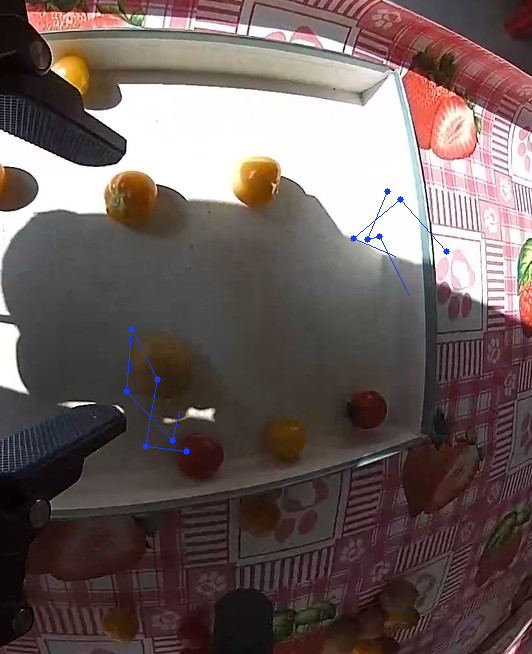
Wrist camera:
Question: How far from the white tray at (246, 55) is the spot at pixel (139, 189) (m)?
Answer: 0.10 m

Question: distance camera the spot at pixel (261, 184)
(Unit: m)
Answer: 0.17 m

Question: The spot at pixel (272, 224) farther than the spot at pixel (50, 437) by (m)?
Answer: 0.11 m

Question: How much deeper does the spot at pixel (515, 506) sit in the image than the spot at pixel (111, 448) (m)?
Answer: 0.11 m

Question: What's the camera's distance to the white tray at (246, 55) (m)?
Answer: 0.17 m

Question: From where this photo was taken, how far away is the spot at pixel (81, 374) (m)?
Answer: 0.16 m

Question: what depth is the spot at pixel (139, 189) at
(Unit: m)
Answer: 0.15 m

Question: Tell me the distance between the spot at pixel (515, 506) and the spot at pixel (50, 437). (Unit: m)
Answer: 0.35 m

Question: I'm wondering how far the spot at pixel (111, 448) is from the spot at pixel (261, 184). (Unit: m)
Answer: 0.14 m

